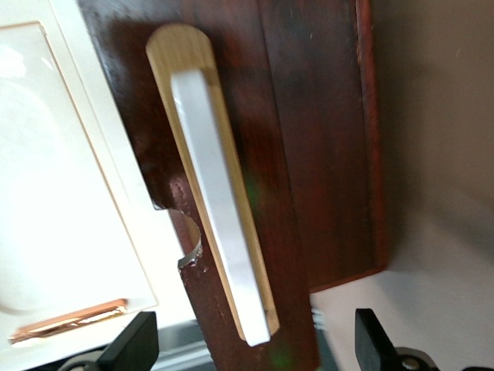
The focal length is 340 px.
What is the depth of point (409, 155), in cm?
27.6
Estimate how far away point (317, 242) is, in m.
0.353
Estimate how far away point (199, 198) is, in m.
0.180
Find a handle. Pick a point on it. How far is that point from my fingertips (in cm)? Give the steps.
Where the fingertips would meet: at (253, 298), depth ≈ 16.3 cm
Handle: at (178, 48), depth ≈ 15.6 cm
Ahead = object depth - fingertip depth = 15.6 - 16.3 = -0.7 cm
Right of the fingertips ≈ -3.5 cm
Down from the fingertips ≈ -11.9 cm
Total distance = √(ahead² + right² + down²) = √((-0.7)² + (-3.5)² + (-11.9)²) = 12.4 cm
